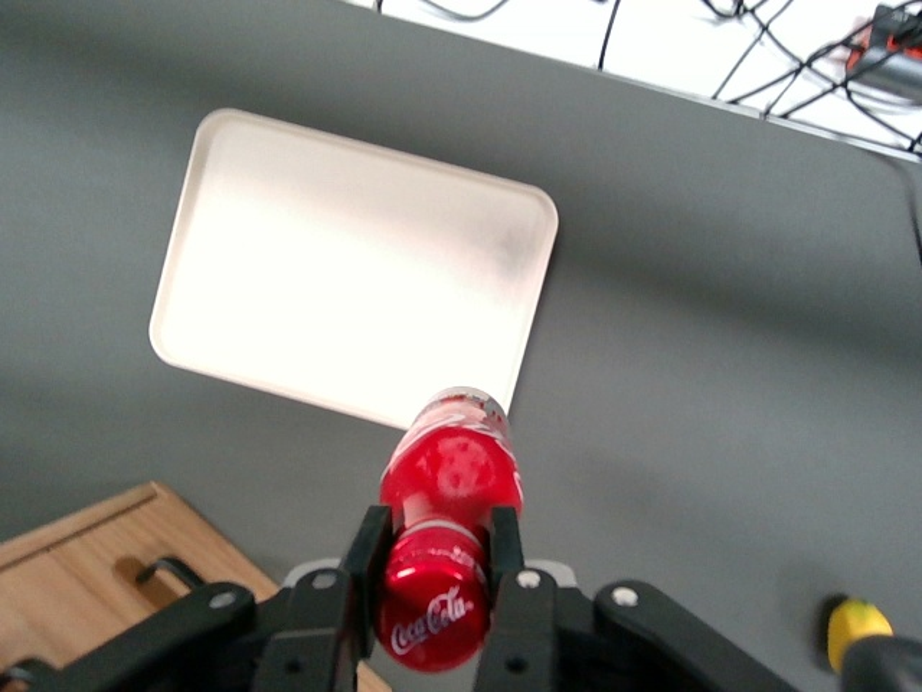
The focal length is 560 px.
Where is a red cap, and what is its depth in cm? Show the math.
Location: (434, 609)
Endpoints: (381, 596), (486, 596)
Size in pixels = 486 − 381 = 105 px
True size ≈ 2.3 cm
Depth = focal length × true size / size in pixels = 560 × 2.3 / 105 = 12.3 cm
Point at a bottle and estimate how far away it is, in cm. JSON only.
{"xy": [453, 469], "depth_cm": 16.1}
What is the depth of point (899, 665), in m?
0.29
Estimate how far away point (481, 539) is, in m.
0.14
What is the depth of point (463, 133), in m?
0.56
